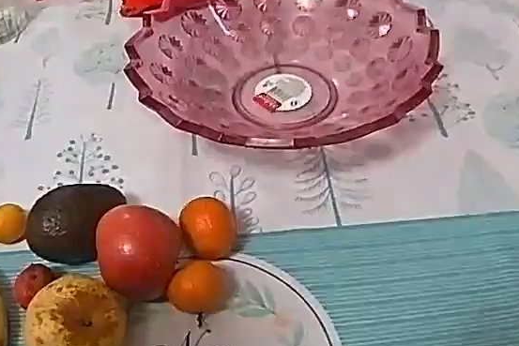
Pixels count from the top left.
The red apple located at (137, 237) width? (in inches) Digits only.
2.2
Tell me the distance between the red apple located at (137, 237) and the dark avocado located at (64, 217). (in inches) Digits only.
2.7
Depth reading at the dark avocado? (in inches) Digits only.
15.7
